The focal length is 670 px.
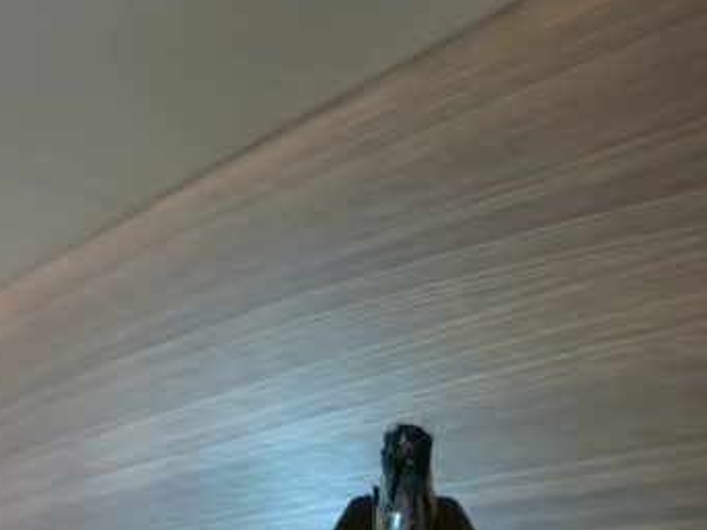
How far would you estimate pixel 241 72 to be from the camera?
1.149 ft

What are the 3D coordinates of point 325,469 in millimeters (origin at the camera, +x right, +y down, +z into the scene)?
(-13, 101, 327)

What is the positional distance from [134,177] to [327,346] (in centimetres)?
17.7

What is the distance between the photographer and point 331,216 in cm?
36.1

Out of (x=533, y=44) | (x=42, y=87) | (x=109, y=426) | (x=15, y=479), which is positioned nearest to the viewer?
(x=533, y=44)

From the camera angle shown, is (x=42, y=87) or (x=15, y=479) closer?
(x=42, y=87)

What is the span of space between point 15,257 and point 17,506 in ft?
0.572

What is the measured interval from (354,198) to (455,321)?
92 millimetres

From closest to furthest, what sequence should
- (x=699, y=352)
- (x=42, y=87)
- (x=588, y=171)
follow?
1. (x=699, y=352)
2. (x=588, y=171)
3. (x=42, y=87)

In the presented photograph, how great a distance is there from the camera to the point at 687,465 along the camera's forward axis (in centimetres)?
23.4

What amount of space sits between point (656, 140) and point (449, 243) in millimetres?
102

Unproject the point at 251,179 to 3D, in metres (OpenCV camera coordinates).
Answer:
(-0.059, -0.050, 0.402)

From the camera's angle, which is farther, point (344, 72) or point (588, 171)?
point (344, 72)

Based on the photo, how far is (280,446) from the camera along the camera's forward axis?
347 millimetres

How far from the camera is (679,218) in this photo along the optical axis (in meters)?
0.256

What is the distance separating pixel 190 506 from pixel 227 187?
0.611 ft

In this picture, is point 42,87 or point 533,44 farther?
point 42,87

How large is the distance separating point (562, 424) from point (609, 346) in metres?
0.037

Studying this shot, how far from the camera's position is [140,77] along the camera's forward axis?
341mm

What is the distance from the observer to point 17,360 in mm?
507

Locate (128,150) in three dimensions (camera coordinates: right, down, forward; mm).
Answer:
(-129, -66, 399)

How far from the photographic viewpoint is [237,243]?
39.8cm

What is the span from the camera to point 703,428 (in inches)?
9.20
